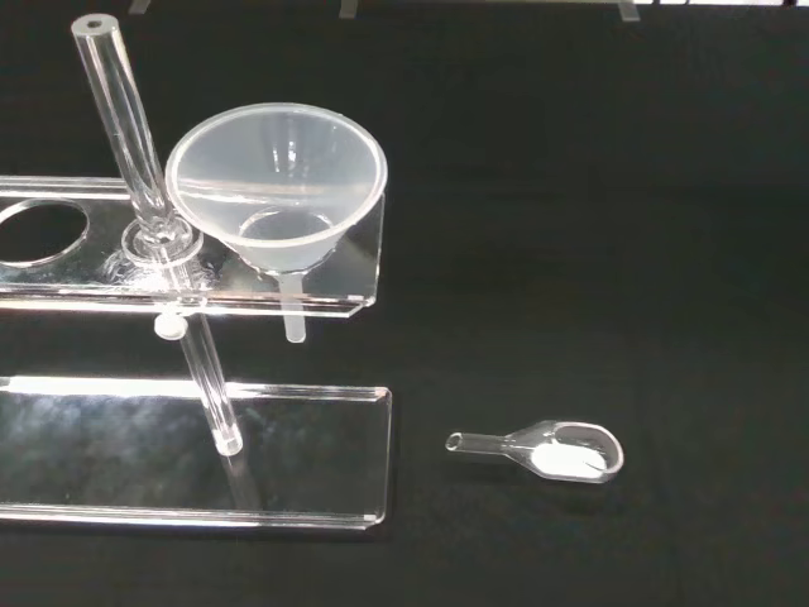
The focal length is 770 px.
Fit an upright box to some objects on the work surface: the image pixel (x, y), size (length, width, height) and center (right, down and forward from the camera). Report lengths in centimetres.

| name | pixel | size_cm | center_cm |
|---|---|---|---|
| clear glass scoop | [556, 450] | [10.5, 3.1, 2.1] | [7.9, 9.0, 47.4] |

